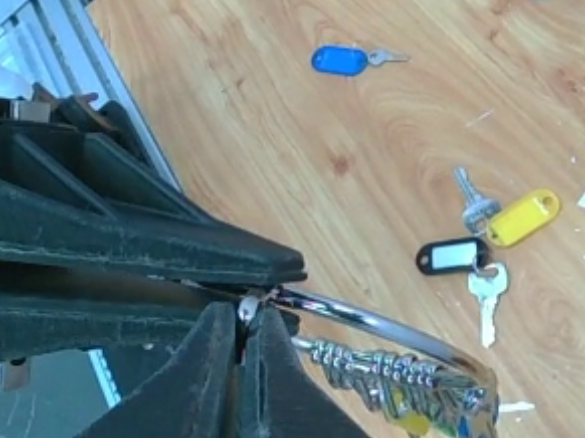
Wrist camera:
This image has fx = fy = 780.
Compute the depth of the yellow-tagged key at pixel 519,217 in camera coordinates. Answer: About 49.6 centimeters.
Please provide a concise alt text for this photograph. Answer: A dark gripper holds a metal ring above a wooden surface on which tagged keys are lying.
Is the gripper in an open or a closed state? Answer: The gripper is closed on a metal ring.
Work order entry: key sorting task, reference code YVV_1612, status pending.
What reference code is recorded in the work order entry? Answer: YVV_1612
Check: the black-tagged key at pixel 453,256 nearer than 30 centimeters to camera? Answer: No.
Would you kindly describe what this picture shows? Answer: The picture shows a dark gripper grasping a large metal ring strung with many small metal rings, while several keys with coloured tags lie on a wood-grain surface.
